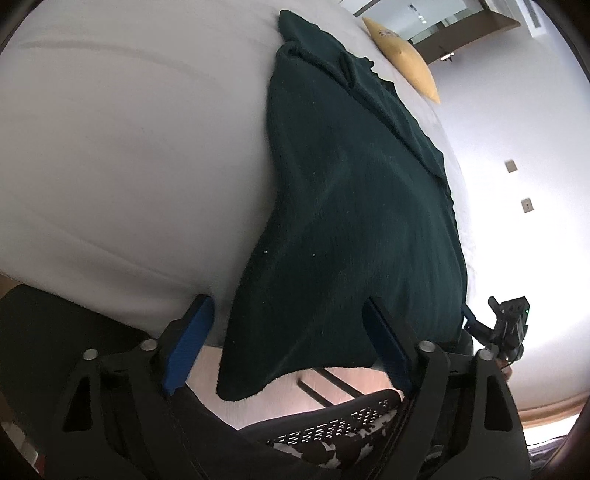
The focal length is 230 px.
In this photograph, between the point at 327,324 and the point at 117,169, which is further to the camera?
the point at 327,324

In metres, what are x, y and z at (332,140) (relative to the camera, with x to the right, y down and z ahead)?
(0.042, -0.093, 0.200)

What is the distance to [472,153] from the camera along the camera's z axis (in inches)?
57.04

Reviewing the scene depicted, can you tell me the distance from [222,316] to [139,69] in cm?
19.3

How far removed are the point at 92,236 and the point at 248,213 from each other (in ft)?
0.318

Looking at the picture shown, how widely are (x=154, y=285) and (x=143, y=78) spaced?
0.488 ft

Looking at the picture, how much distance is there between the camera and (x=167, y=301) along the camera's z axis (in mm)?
108

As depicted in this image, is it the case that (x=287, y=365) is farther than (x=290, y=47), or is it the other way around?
(x=290, y=47)

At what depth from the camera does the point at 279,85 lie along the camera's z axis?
191 mm

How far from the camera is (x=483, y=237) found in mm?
1338

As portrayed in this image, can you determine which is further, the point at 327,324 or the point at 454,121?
the point at 454,121

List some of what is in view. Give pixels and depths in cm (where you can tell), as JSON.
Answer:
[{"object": "dark green garment", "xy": [350, 206]}, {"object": "yellow pillow", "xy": [405, 55]}, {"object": "white bed", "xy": [129, 147], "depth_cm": 10.6}, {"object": "black mesh chair", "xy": [332, 424]}]

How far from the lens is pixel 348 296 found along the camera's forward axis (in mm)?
164

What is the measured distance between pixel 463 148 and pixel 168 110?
2.329 metres

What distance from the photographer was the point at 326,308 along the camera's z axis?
0.494 feet

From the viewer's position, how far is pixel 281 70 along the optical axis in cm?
20.1

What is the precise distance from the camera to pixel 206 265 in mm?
122

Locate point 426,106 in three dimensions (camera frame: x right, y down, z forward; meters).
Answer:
(0.675, -0.647, 0.830)
